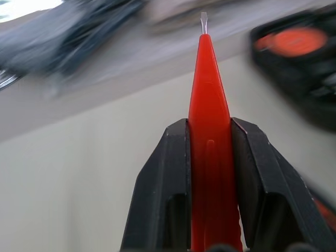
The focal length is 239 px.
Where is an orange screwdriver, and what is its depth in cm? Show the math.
Pixel: (207, 120)
Edge pixels: (189, 133), (231, 131)
Size in the image = √((231 - 189)² + (133 - 131)²) = 42 px
Real size ≈ 1.5 cm
Distance from the camera = focal length × real size / size in the image = 239 × 1.5 / 42 = 8.5 cm
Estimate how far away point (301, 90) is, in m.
0.177
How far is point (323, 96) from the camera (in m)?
0.173
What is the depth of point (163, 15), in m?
0.350
